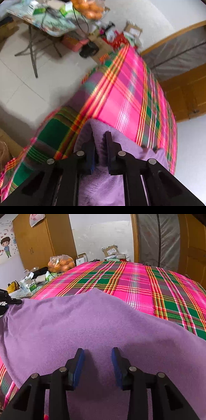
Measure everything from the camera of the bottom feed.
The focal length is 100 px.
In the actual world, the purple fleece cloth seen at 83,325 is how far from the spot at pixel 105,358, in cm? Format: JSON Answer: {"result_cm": 6.6}
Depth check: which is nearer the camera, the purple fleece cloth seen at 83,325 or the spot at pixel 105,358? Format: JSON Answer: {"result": "spot at pixel 105,358"}
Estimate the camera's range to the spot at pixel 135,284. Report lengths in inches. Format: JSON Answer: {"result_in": 10.5}
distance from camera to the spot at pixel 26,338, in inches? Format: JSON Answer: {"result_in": 5.9}
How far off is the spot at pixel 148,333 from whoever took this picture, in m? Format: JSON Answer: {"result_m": 0.132}
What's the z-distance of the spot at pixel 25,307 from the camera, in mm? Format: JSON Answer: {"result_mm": 204}
